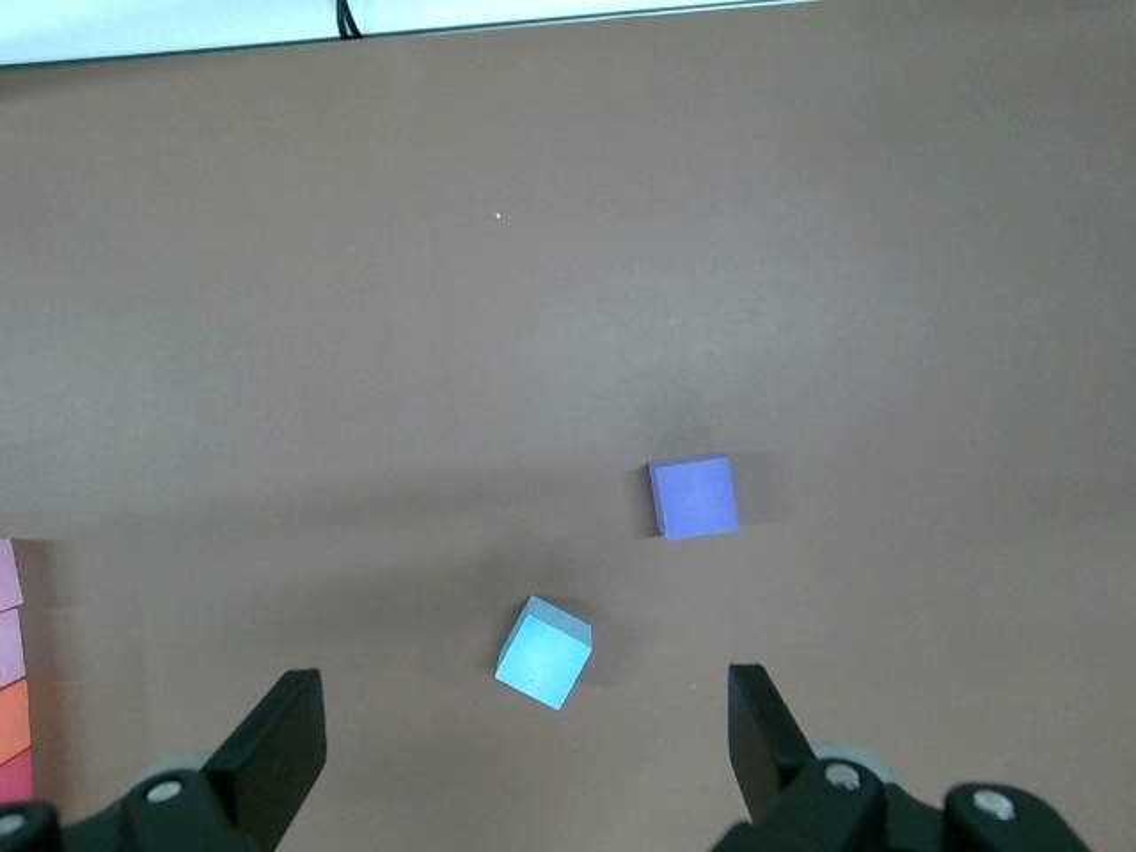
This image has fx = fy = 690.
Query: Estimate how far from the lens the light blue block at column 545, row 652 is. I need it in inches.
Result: 21.9
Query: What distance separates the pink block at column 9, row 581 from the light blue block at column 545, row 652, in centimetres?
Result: 48.5
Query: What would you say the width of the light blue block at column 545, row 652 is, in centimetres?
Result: 6.5
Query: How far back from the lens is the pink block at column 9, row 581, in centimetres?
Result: 60.7
